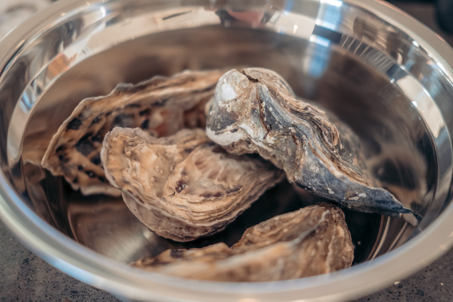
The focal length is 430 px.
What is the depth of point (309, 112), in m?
0.197
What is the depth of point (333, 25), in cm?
24.8
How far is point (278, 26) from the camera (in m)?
0.258
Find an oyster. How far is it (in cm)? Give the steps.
Position in the image: (267, 251)
Edge pixels: (133, 265), (349, 235)
Span in pixels = √((349 - 133)² + (265 - 235)²) = 218 px
Real span ≈ 9.5 cm
Depth = focal length × real span / span in pixels = 430 × 9.5 / 218 = 18.7 cm
